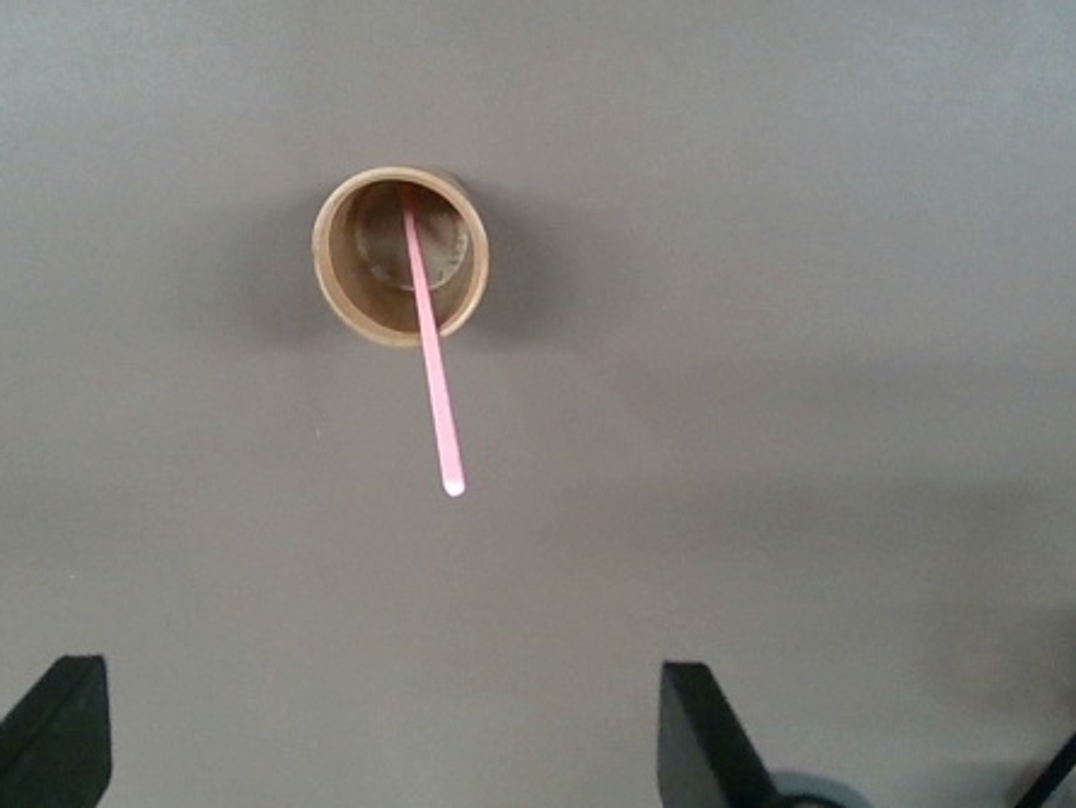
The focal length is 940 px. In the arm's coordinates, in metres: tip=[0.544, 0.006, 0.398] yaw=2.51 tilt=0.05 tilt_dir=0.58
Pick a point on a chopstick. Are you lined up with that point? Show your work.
Chopstick: at (434, 381)
Going straight down, the gripper lands at: (435, 387)
Gap right in the image ≈ -0.001 m
Gap up in the image ≈ 0.001 m
Image right, in the arm's axes = (cos(yaw), sin(yaw)) = (cos(2.51), sin(2.51)) = (-0.807, 0.590)
Image up, in the arm's axes = (-sin(yaw), cos(yaw)) = (-0.590, -0.807)
Move = gap right × image right + gap up × image up = -0.001 × (-0.807, 0.590) + 0.001 × (-0.590, -0.807) = (0.000, -0.001) m
Target = tip + move = (0.544, 0.006) + (0.000, -0.001) = (0.544, 0.005) m
Length of the move = √(0.000² + (-0.001)²) = 0.001 m
Lined up (within 0.02 m)? 0.001 < 0.02, so yes
